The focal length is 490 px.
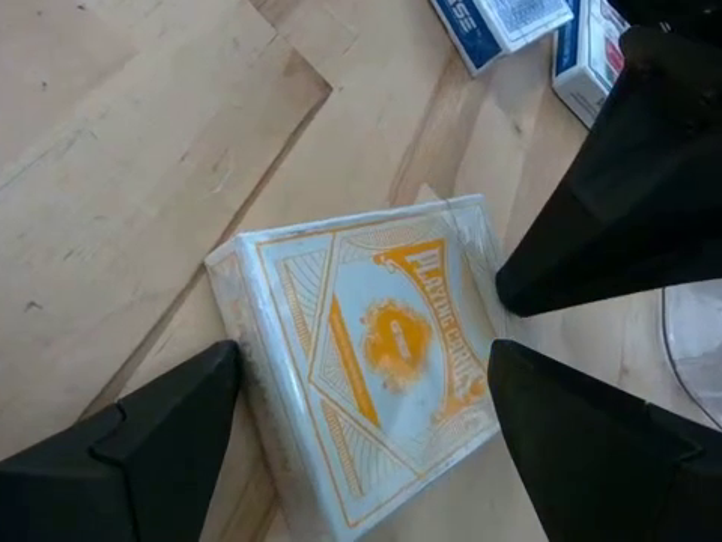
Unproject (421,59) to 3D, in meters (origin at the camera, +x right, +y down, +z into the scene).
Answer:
(0.022, -0.077, 0.180)

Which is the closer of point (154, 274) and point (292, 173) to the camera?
point (154, 274)

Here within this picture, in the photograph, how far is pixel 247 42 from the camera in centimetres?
13.1

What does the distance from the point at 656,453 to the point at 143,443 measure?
0.065 meters

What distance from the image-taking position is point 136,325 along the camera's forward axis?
0.093m

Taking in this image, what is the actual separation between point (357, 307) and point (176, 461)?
0.051 meters

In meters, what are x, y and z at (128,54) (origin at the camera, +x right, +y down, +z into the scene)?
(-0.054, -0.050, 0.108)

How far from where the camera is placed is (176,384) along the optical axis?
3.12 inches

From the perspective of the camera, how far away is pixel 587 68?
235 millimetres

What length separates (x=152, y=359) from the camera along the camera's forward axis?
0.094 meters

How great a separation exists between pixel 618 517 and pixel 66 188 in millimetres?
111

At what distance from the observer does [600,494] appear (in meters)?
0.074

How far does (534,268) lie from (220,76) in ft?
0.341

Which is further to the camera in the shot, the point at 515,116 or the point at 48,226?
the point at 515,116

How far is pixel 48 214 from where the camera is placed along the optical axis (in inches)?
3.58

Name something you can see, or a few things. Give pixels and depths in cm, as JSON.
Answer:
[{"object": "card pack", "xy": [361, 383], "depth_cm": 10.4}]

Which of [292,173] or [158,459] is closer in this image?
[158,459]

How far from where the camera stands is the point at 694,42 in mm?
117
